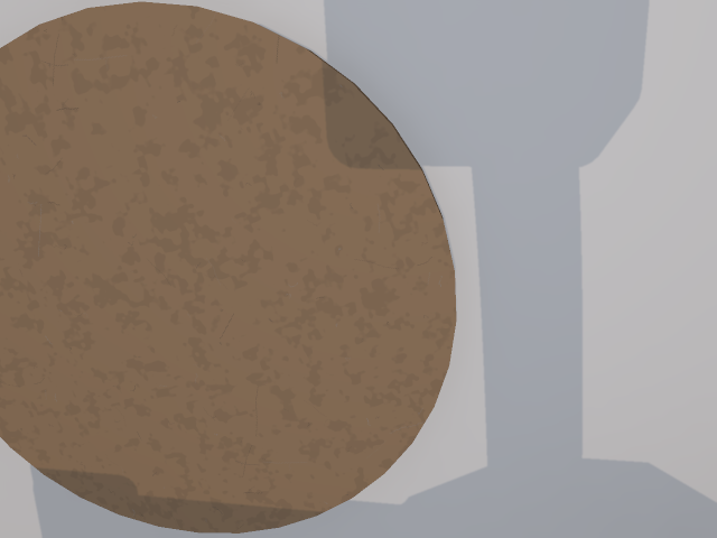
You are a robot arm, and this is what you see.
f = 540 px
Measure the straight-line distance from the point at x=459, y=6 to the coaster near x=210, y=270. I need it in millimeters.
57 millimeters.
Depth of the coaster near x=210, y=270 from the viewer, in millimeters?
92 millimeters.
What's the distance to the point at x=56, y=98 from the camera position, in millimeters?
86 millimeters.
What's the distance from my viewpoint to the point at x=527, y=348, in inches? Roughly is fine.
4 inches.
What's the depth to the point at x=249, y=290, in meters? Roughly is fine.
0.09 meters.
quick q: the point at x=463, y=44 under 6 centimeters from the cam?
No.
